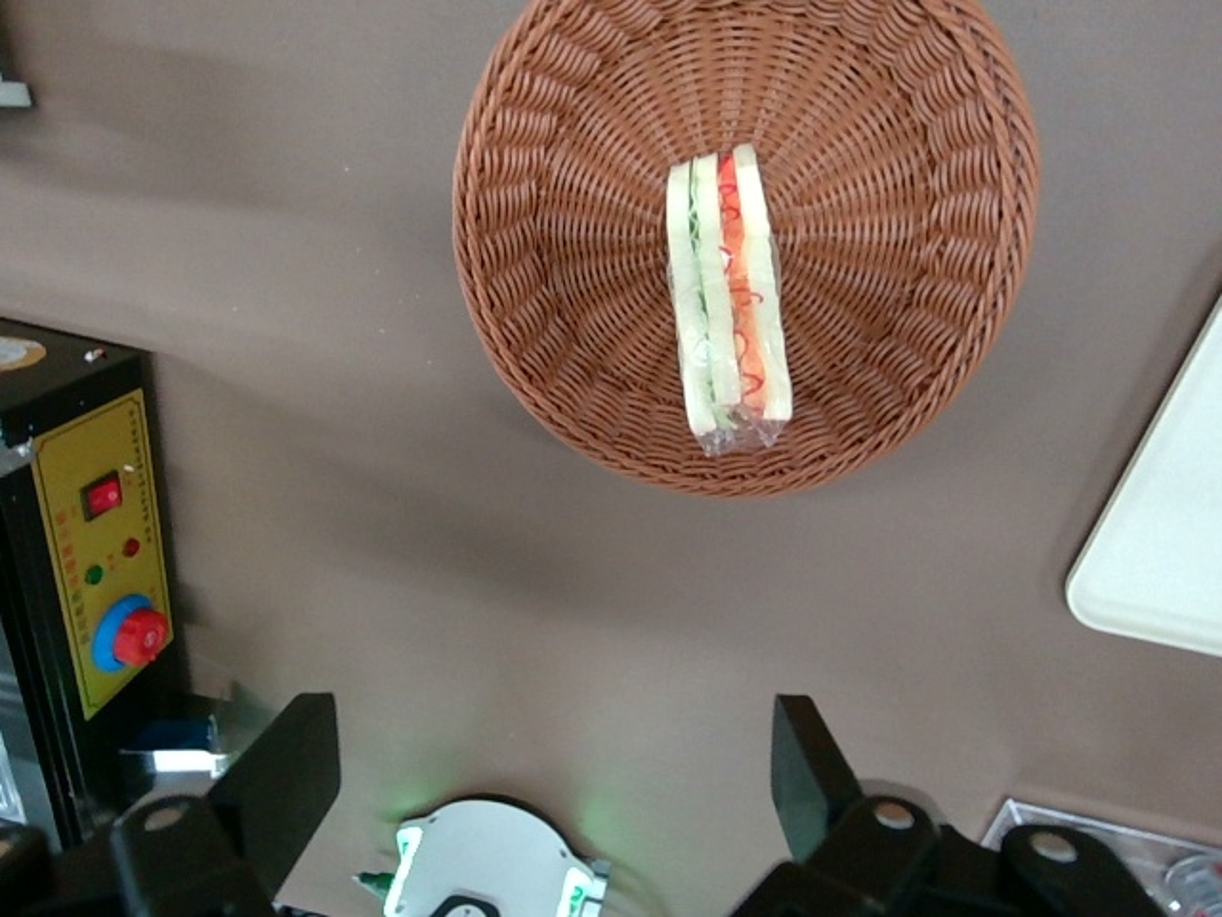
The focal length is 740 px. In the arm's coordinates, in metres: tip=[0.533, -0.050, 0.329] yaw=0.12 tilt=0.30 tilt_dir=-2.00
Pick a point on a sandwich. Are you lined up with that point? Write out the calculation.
Sandwich: pixel (726, 308)
Spot straight below the gripper: (676, 341)
Gap right in the image ≈ 0.030 m
Gap up in the image ≈ 0.038 m
Image right, in the arm's axes = (cos(yaw), sin(yaw)) = (cos(0.12), sin(0.12)) = (0.993, 0.120)
Image up, in the arm's axes = (-sin(yaw), cos(yaw)) = (-0.120, 0.993)
Move = gap right × image right + gap up × image up = 0.030 × (0.993, 0.120) + 0.038 × (-0.120, 0.993) = (0.025, 0.041) m
Target = tip + move = (0.533, -0.050) + (0.025, 0.041) = (0.558, -0.009) m
Distance to move = √(0.025² + 0.041²) = 0.048 m
Lined up (within 0.02 m)? 0.048 ≥ 0.02, so no
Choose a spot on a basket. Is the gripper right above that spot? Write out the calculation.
Basket: pixel (556, 155)
Spot straight below the gripper: (676, 341)
Gap right in the image ≈ -0.070 m
Gap up in the image ≈ 0.104 m
Image right, in the arm's axes = (cos(yaw), sin(yaw)) = (cos(0.12), sin(0.12)) = (0.993, 0.120)
Image up, in the arm's axes = (-sin(yaw), cos(yaw)) = (-0.120, 0.993)
Move = gap right × image right + gap up × image up = -0.070 × (0.993, 0.120) + 0.104 × (-0.120, 0.993) = (-0.082, 0.095) m
Target = tip + move = (0.533, -0.050) + (-0.082, 0.095) = (0.451, 0.045) m
Distance to move = √((-0.082)² + 0.095²) = 0.125 m
Lined up (within 0.02 m)? 0.125 ≥ 0.02, so no
